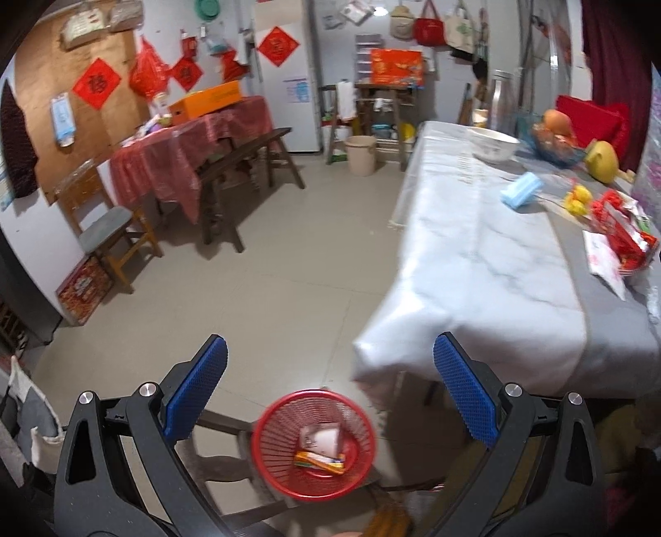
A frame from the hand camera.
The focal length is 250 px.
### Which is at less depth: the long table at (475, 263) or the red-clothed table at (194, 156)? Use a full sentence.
When the long table at (475, 263) and the red-clothed table at (194, 156) are compared by distance to the camera, the closer is the long table.

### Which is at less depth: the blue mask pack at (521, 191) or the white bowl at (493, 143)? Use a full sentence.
When the blue mask pack at (521, 191) and the white bowl at (493, 143) are compared by distance to the camera, the closer is the blue mask pack.

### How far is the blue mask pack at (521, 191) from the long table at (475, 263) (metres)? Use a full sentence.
In the real scene, the blue mask pack at (521, 191) and the long table at (475, 263) are separated by 0.170 m, point to point.

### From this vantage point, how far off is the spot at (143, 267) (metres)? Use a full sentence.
Looking through the camera, the spot at (143, 267) is about 1.368 m away.

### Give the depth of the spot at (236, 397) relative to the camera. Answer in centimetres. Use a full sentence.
From the viewpoint of this photo, the spot at (236, 397) is 79.7 cm away.

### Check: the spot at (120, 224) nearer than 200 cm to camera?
Yes

